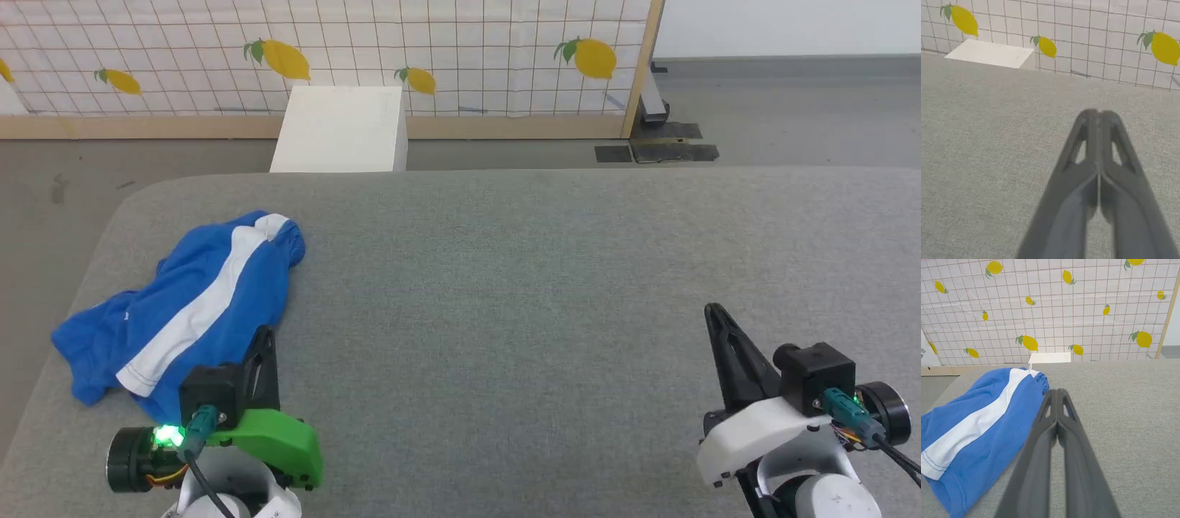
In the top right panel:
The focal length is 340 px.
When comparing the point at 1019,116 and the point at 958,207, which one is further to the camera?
the point at 1019,116

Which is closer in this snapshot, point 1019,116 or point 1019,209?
point 1019,209

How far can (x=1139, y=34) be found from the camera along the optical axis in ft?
2.867

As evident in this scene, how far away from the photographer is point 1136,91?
1.412 ft

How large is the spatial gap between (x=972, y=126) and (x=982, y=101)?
0.047 m

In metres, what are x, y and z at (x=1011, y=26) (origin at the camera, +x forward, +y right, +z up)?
(0.987, -0.109, 0.297)

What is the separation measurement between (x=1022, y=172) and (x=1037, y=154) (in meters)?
0.025

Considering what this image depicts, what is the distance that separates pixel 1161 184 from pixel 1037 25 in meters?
0.750

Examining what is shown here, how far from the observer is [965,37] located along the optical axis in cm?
106.1

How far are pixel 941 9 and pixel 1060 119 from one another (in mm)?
806

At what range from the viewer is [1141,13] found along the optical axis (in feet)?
2.758

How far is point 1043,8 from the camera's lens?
36.16 inches

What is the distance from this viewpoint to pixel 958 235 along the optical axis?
269 mm

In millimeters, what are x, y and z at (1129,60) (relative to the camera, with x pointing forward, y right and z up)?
(932, 224, 190)

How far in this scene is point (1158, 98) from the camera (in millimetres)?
416

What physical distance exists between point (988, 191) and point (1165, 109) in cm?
22.2

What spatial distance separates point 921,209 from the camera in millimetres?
288

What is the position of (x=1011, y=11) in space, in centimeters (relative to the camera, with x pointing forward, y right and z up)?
(95.6, -10.8, 33.2)

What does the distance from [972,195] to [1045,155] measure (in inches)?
2.87

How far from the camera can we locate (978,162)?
32.7cm
